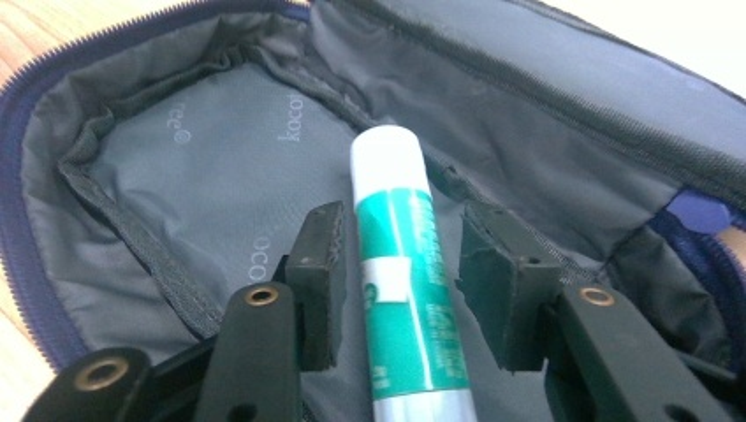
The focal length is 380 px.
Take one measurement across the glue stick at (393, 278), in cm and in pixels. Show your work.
True size ~ 1.8 cm
Edge pixels: (365, 284), (443, 270)
Apparent size = sqrt((443 - 365)**2 + (284 - 270)**2) = 79 px
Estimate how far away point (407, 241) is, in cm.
8.9
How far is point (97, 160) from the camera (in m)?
0.142
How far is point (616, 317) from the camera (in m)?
0.062
